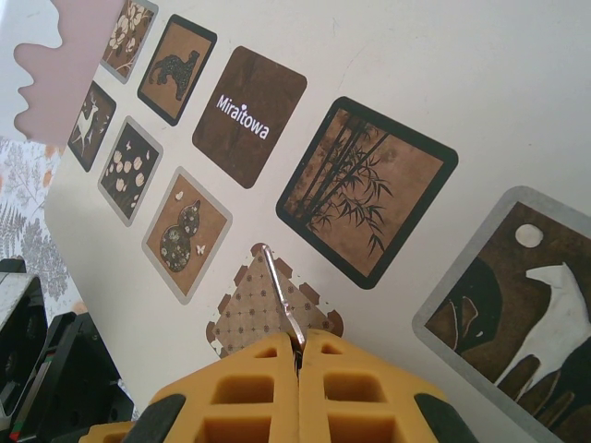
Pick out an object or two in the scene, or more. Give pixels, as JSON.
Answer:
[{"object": "key", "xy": [281, 288]}]

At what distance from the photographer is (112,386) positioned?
208 mm

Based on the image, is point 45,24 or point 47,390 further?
point 45,24

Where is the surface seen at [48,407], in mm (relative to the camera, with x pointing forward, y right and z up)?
(164, -113, -85)

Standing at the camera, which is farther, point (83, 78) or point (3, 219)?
point (3, 219)

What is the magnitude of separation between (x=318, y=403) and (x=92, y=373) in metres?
0.18

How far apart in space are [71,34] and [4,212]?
297 mm

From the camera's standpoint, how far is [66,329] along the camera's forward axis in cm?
19.8

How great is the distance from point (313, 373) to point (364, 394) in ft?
0.04

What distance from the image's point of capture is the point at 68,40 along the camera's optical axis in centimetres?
34.1

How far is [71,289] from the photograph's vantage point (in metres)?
0.36

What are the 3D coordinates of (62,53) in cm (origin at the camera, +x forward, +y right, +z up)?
(34.1, -22.2, 15.8)

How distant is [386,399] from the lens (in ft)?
0.21

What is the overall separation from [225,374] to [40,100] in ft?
1.25

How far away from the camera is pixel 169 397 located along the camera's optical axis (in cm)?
6.4

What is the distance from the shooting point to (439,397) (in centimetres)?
6.3

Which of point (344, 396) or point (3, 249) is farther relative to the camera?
point (3, 249)

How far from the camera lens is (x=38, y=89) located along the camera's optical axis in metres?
0.34
